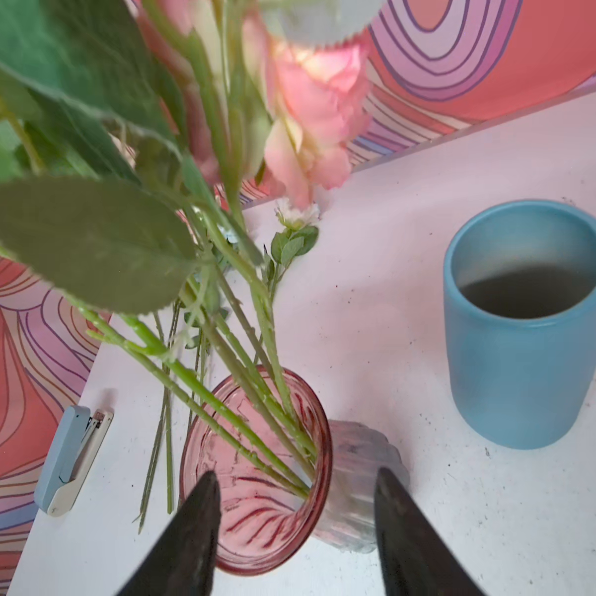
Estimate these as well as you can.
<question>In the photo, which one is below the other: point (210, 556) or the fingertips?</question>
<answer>Point (210, 556)</answer>
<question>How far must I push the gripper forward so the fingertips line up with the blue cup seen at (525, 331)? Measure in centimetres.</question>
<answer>About 6.8 centimetres</answer>
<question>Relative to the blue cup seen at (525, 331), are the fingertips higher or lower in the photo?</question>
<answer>Lower</answer>
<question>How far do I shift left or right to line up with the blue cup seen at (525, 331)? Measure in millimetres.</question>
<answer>105 millimetres right</answer>
